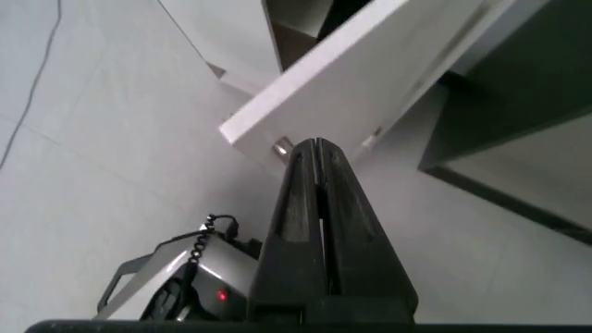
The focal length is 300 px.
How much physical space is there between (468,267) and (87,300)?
1270 millimetres

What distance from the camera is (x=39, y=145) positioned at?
3.636 ft

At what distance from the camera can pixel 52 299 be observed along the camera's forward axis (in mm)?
1058

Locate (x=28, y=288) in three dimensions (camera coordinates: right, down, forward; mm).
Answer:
(-932, 437, 1066)

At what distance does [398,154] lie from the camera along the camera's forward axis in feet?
3.15

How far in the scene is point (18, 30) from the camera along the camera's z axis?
114.5cm

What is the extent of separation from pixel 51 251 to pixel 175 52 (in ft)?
2.72

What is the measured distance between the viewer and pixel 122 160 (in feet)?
3.46

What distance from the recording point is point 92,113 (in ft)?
3.54

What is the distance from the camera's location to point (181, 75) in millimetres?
1036

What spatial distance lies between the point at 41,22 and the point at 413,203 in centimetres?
148.5

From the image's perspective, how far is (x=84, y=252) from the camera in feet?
3.47

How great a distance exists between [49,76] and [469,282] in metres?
1.61

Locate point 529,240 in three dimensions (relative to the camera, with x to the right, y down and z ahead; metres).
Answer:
(0.713, 0.230, 0.900)

